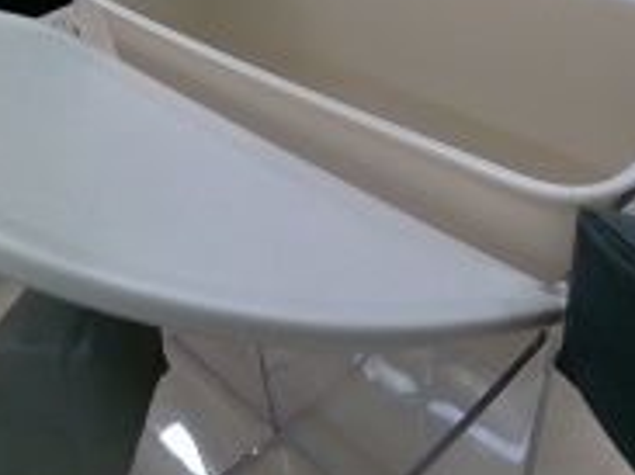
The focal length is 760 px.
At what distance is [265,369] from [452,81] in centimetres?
10.4

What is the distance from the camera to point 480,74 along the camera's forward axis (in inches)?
8.13

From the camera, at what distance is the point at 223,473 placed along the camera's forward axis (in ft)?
0.798

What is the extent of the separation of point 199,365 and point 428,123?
0.123 metres

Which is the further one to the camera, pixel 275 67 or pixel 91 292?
pixel 275 67

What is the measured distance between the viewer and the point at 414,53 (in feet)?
0.721

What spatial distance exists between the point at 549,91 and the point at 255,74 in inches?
3.15

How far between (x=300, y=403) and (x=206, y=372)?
0.045 m

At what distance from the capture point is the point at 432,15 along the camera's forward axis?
210 millimetres

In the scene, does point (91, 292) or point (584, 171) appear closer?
point (91, 292)

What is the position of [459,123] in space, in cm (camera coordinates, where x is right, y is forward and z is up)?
(4.1, 21.9, 3.3)

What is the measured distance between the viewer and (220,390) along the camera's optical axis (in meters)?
0.269

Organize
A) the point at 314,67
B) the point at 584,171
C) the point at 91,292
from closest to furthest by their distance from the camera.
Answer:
the point at 91,292 < the point at 584,171 < the point at 314,67

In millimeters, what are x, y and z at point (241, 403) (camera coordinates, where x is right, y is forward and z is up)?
(-27, 263, -58)

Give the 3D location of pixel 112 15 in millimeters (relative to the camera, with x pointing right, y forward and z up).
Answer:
(-54, 194, 58)

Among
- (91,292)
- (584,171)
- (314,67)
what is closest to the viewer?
(91,292)

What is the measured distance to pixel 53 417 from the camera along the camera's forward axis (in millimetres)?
73

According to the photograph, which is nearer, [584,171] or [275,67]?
[584,171]

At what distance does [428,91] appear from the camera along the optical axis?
8.75 inches

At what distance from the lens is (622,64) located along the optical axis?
17.1 cm

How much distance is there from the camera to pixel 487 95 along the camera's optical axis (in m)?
0.208

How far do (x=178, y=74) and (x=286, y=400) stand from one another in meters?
0.113

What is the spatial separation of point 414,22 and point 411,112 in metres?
0.028
